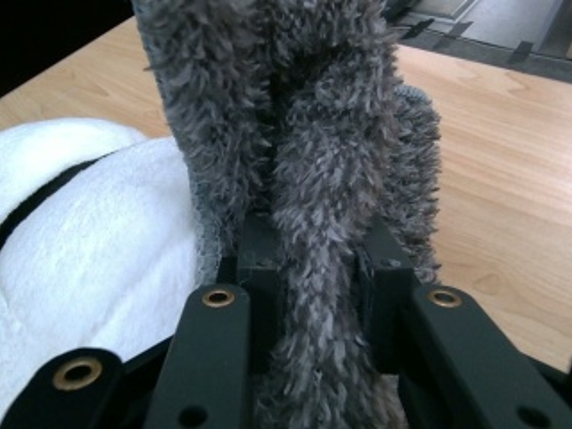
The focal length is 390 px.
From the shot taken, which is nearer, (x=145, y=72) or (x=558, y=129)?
(x=558, y=129)

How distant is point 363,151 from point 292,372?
49 mm

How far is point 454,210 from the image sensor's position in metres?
0.245

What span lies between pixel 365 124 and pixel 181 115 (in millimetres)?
41

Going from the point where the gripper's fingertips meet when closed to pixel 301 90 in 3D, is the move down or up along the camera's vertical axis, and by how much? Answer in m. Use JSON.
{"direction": "up", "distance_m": 0.035}

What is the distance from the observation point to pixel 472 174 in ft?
0.849

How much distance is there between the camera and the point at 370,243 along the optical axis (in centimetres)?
8.4

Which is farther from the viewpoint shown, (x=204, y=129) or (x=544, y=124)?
(x=544, y=124)

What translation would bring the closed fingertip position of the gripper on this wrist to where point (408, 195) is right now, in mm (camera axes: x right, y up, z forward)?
(33, 12, 12)

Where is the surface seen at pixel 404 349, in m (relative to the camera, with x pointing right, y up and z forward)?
(0.023, -0.026, 0.074)

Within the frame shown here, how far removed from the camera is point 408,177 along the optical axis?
0.125m

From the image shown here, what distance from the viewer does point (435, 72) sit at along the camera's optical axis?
32.9cm

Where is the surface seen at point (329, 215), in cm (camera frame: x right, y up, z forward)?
(0.9, 0.0, 8.4)

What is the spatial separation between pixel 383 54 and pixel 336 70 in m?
0.010

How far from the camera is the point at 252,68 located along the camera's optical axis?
87 millimetres

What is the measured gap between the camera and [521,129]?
0.276m

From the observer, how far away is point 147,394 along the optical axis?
6.5 centimetres

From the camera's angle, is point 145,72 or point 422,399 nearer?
point 422,399

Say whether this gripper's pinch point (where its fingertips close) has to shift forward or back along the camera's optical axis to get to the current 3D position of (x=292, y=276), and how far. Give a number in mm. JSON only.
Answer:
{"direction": "back", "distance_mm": 31}

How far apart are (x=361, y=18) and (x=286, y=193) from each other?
0.133 feet

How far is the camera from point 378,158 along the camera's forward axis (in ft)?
0.284

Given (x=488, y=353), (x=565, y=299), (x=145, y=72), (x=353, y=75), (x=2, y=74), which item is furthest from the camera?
(x=2, y=74)

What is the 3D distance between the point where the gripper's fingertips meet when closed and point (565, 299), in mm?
167

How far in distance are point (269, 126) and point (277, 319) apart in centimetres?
4.5

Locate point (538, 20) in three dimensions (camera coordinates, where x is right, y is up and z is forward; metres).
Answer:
(0.923, 0.709, 1.431)

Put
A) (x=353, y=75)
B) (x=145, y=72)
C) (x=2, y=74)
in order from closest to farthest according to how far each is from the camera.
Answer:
(x=353, y=75) < (x=145, y=72) < (x=2, y=74)

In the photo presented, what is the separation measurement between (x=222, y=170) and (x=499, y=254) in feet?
0.622
